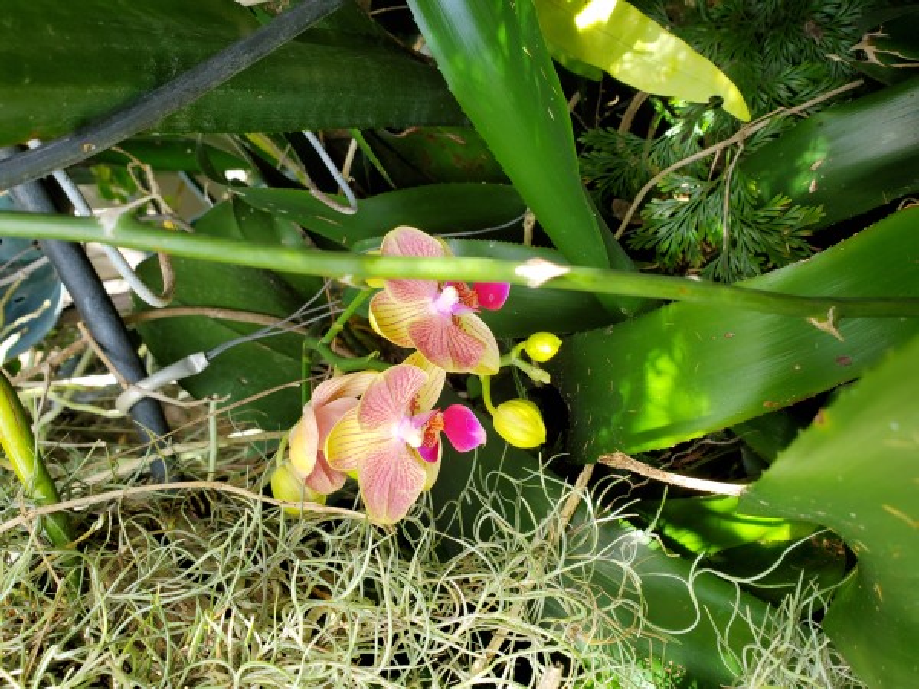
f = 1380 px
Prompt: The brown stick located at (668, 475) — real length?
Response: I'd guess 8.2 cm.

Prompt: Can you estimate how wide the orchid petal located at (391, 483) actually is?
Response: Roughly 3.3 cm.

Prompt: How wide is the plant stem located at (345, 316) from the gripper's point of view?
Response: Looks like 0.6 cm.

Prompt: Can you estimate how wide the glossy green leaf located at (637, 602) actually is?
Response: It's about 6.5 cm across.

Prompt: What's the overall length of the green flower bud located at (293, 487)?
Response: Somewhere around 3.2 cm.

